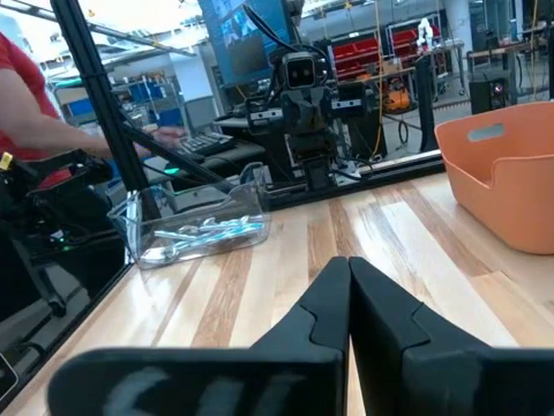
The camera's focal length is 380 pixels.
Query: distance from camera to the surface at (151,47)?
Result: about 4.622 m
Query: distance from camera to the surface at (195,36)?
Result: about 4.585 m
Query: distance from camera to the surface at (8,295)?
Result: about 2.592 m
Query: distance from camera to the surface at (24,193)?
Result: about 0.814 m
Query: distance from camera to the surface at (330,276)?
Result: about 0.089 m
